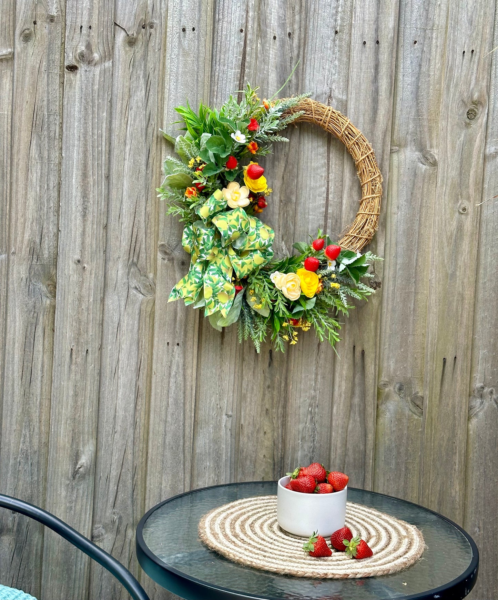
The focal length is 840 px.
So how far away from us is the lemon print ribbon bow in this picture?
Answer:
I'd estimate 165cm.
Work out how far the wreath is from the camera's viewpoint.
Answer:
Looks like 164cm.
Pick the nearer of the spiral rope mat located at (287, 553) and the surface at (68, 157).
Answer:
Should be the spiral rope mat located at (287, 553).
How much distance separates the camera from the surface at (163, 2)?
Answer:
That's 173cm.
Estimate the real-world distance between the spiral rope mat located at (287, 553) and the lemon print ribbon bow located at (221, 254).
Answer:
Estimated: 60cm.
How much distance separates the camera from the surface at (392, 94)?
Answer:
Around 174cm.
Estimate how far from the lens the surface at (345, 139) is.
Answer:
169cm, roughly.
